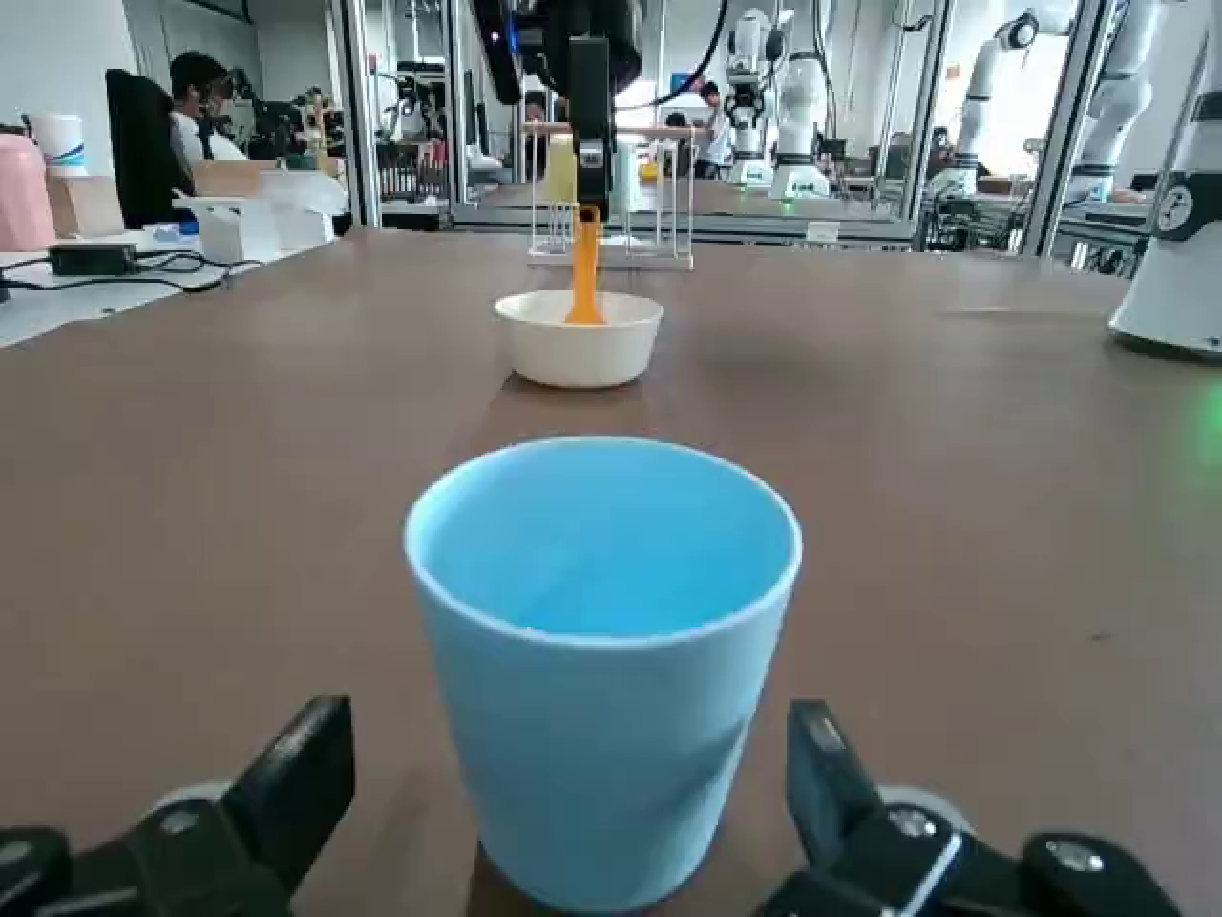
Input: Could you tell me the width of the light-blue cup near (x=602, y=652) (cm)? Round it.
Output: Best guess: 6 cm.
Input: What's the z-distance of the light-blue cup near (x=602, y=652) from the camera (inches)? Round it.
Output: Maybe 4 in.
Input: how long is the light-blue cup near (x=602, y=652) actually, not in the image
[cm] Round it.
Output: Around 10 cm long.
